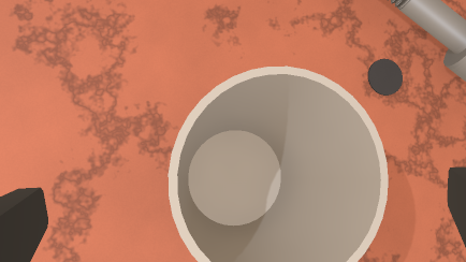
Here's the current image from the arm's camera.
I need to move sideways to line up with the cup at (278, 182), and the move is 9mm to the right.
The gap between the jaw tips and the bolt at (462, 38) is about 211mm.
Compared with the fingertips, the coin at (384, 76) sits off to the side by 73mm to the right.
